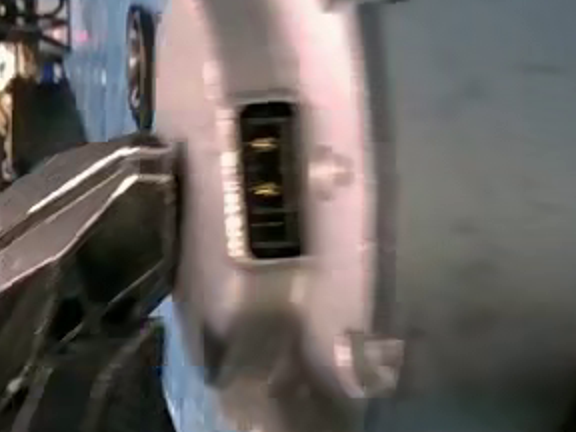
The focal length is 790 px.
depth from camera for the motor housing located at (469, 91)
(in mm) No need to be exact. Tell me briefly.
Around 72 mm.
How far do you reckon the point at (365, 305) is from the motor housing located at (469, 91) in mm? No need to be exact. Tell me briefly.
Roughly 21 mm.
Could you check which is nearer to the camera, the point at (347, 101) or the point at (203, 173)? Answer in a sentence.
That's the point at (347, 101).
